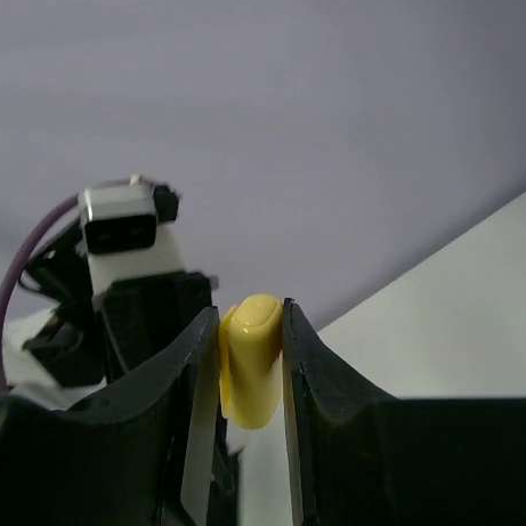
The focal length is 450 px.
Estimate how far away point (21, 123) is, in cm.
65.1
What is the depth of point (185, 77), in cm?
62.3
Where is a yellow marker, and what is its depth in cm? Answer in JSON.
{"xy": [249, 334], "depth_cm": 13.1}
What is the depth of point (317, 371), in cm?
8.9
